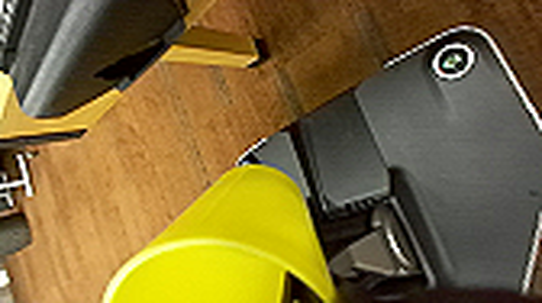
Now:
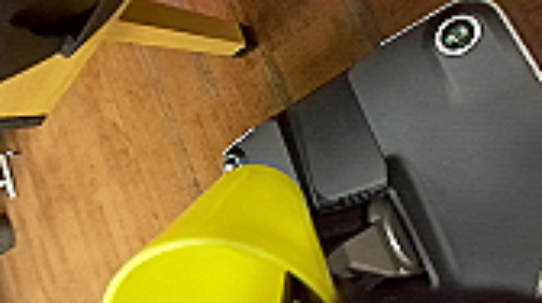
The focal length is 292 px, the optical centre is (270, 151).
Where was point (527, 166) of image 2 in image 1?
[514, 179]
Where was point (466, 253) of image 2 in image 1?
[460, 256]
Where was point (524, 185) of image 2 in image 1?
[511, 196]
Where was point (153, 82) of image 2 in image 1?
[169, 88]
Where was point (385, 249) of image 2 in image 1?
[385, 251]
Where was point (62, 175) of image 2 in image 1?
[79, 176]
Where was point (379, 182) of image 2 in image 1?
[382, 190]
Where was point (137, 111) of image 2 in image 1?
[153, 116]
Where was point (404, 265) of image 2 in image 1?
[404, 266]
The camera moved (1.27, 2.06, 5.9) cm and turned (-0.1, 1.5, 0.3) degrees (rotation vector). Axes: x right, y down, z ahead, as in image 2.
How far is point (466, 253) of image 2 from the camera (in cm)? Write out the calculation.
In image 1: (460, 256)
Lens distortion: small
Without the rotation = (460, 256) rotated by (0.1, -1.5, -0.3) degrees = (450, 253)
Parallax in x = 450 - 466 = -16 px
Pixels from centre = 450 - 270 = 180 px
Depth = (focal length * move right - pixels from centre * move ahead) / parallax = (292 * 1.27 - 180 * 5.9) / (-16) = (370.84 - 1062) / (-16) = -691.16 / (-16) = 43.2 cm
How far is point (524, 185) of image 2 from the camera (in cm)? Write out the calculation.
In image 1: (511, 196)
Lens distortion: small
Without the rotation = (511, 196) rotated by (0.1, -1.5, -0.3) degrees = (499, 193)
Parallax in x = 499 - 524 = -25 px
Pixels from centre = 499 - 270 = 229 px
Depth = (focal length * move right - pixels from centre * move ahead) / parallax = (292 * 1.27 - 229 * 5.9) / (-25) = (370.84 - 1351.1) / (-25) = -980.26 / (-25) = 39.2 cm
